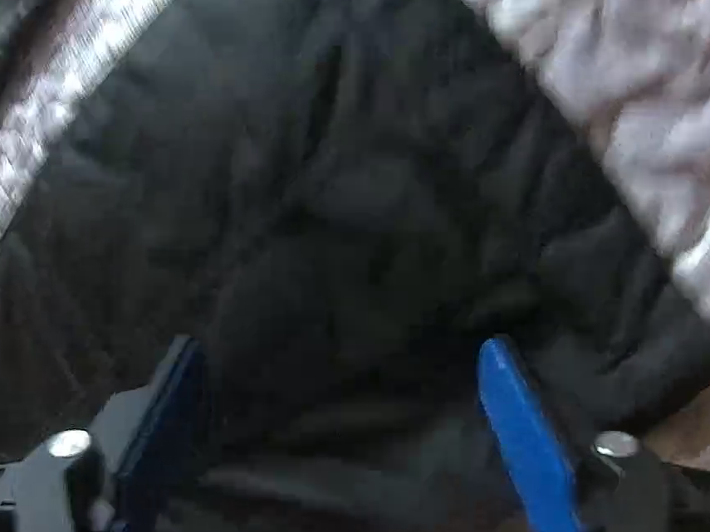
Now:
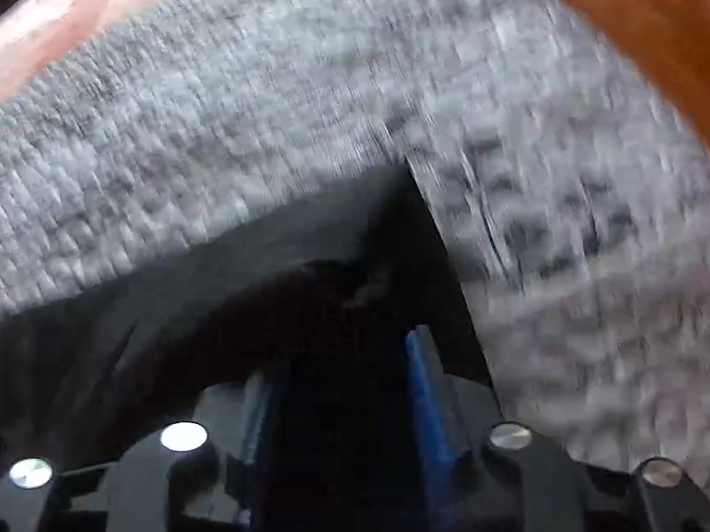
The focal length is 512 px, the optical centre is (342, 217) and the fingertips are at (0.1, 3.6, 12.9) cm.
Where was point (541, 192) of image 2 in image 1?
out of view
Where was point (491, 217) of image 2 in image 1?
out of view
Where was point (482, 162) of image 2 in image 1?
out of view
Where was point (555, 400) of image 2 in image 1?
[670, 105]
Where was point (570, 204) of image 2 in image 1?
out of view
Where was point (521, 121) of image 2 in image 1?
out of view
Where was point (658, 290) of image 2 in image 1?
out of view
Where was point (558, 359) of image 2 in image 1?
[651, 41]
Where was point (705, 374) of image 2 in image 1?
out of view
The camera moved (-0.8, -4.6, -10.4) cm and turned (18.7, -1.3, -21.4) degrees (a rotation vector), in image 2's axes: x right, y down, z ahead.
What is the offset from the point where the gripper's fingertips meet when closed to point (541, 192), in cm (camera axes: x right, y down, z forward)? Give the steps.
In image 1: out of view, so can't triangulate
Depth by eye ≈ 28.3 cm
Right of the camera ≈ 11.6 cm
Down from the camera ≈ -1.4 cm
From the fingertips = (right, down, depth) − fingertips = (11.6, -1.4, 28.3) − (0.1, 3.6, 12.9) = (11.5, -5.0, 15.4) cm
Between the fingers? no
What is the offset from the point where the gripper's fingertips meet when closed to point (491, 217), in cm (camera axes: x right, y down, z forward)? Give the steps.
In image 1: out of view, so can't triangulate
Depth by eye ≈ 28.5 cm
Right of the camera ≈ 8.5 cm
Down from the camera ≈ 0.0 cm
From the fingertips = (right, down, depth) − fingertips = (8.5, 0.0, 28.5) − (0.1, 3.6, 12.9) = (8.4, -3.6, 15.6) cm
Between the fingers? no
